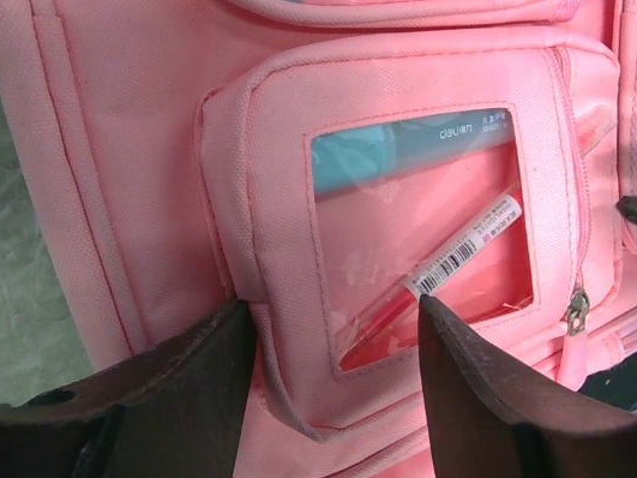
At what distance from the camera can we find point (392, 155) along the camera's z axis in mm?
146

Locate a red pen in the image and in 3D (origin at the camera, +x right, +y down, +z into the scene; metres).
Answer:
[451,267], at (0.042, 0.009, 0.162)

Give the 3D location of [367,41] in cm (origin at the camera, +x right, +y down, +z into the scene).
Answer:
(1.3, -5.1, 13.5)

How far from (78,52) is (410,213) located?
0.095 m

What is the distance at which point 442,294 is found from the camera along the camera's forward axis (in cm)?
16.7

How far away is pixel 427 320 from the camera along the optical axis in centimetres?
12.5

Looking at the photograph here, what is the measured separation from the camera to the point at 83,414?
0.064 m

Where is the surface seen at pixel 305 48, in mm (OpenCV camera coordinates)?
(-3, -46, 127)

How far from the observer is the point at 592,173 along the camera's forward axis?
18.6 centimetres

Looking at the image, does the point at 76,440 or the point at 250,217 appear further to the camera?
the point at 250,217

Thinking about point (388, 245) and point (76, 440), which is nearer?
point (76, 440)

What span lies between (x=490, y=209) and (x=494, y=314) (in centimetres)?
3.6

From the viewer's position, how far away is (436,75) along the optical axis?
14.5cm

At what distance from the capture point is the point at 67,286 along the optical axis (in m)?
0.125

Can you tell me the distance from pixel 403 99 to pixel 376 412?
0.092 meters

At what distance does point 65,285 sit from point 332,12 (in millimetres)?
92

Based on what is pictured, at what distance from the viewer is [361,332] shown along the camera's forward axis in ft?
0.501

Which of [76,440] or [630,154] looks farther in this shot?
[630,154]
